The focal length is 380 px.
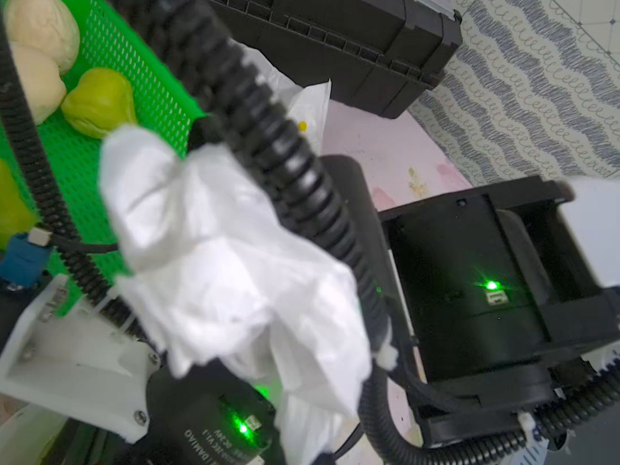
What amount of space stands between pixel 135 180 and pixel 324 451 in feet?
0.203

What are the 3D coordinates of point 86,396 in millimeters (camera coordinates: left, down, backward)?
(88, 61, -151)

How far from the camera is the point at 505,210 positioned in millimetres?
156

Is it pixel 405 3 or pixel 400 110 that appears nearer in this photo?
pixel 405 3

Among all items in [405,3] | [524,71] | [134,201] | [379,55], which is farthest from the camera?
[524,71]

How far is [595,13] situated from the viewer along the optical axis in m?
0.560

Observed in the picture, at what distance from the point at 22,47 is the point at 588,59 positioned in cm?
74.9

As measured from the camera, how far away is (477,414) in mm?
140

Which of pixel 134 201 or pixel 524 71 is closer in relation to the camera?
pixel 134 201

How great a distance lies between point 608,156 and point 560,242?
623mm

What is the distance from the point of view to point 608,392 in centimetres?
13.8

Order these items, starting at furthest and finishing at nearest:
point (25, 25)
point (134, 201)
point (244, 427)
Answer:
point (25, 25) > point (244, 427) > point (134, 201)

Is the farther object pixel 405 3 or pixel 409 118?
pixel 409 118

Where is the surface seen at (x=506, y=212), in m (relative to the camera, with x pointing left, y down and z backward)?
(-0.078, -0.008, -0.155)

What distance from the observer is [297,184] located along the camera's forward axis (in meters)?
0.065

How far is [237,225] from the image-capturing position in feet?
0.216

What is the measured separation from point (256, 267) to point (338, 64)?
0.570m

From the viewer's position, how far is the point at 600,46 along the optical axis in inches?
22.56

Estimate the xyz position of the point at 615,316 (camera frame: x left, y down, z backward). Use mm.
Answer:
(-105, 27, -135)

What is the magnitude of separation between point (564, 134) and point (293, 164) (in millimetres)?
747

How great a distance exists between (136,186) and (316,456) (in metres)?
0.059

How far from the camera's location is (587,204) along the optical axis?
0.156 meters

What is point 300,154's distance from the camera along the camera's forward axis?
6.5 centimetres
